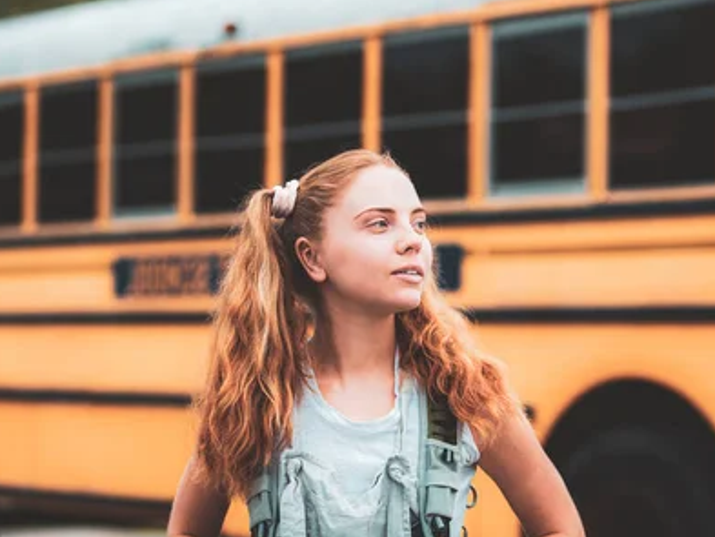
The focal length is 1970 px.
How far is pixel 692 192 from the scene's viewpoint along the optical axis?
584 centimetres

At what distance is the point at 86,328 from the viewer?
7.91 metres

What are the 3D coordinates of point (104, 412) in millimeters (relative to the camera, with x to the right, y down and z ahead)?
(-989, 563, 7747)

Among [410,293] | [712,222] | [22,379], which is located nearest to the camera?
[410,293]

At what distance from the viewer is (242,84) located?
734cm

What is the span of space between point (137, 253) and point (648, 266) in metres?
2.50

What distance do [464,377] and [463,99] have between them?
4.17m

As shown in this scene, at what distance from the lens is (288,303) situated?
2513 millimetres

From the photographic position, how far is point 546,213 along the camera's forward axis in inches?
244

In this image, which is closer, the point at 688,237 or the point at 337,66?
the point at 688,237

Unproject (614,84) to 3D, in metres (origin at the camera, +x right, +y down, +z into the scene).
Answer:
(0.79, -0.57, 6.04)

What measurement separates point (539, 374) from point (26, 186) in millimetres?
3011

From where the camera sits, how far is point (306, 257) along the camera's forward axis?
2.51 meters

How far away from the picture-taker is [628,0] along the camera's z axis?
237 inches

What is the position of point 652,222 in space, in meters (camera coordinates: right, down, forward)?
(0.89, -0.14, 5.91)

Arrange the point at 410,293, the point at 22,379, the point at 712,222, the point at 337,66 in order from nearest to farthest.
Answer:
the point at 410,293
the point at 712,222
the point at 337,66
the point at 22,379

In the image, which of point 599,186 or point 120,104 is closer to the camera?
point 599,186

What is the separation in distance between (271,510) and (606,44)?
3974mm

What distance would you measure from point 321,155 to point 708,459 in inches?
75.4

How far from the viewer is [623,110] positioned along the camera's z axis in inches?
237

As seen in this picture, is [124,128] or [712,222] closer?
[712,222]

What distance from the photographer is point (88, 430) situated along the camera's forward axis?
7.82 meters

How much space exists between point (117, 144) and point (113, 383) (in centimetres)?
95
